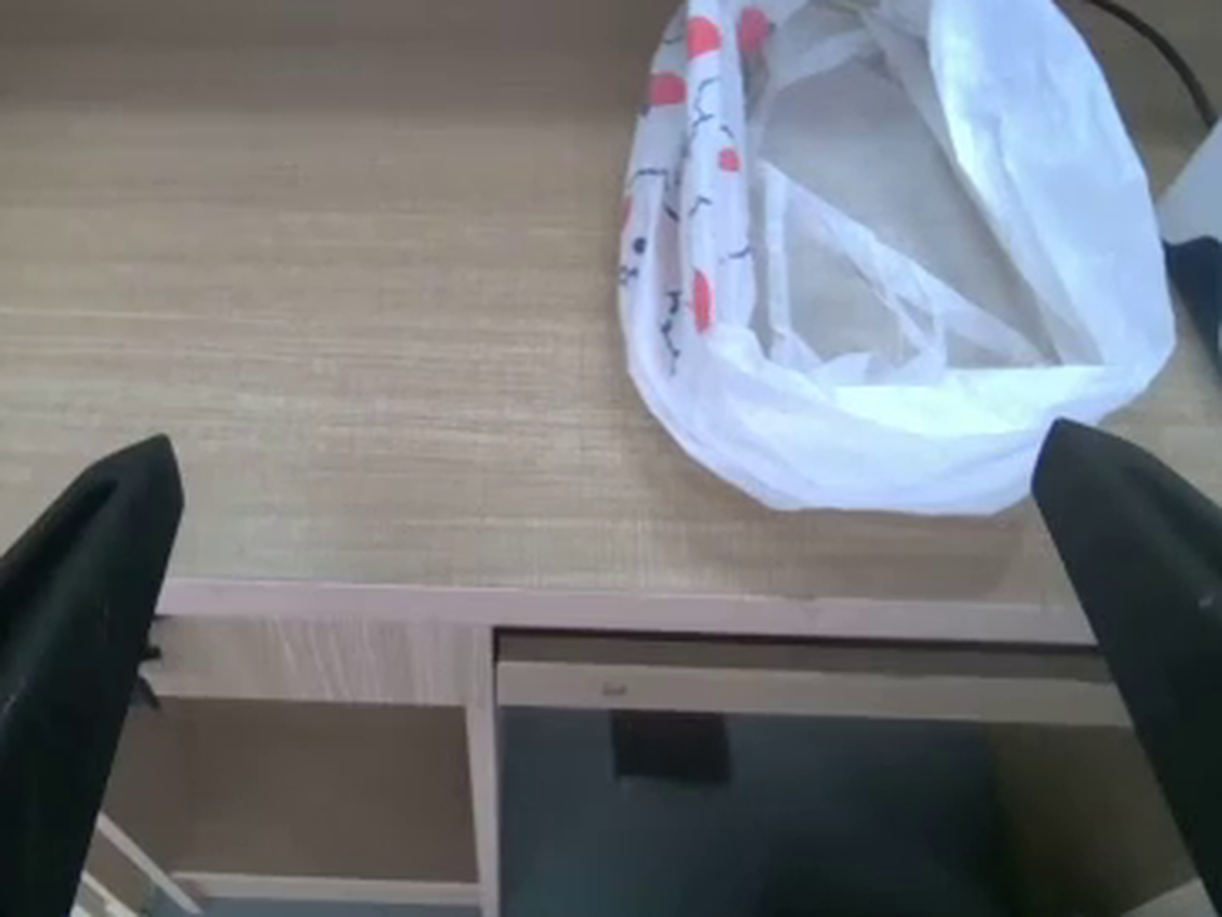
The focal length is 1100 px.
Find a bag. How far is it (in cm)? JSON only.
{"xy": [898, 297], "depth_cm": 48.1}
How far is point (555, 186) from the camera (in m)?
0.52
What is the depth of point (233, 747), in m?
0.98
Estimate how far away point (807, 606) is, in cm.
40.4
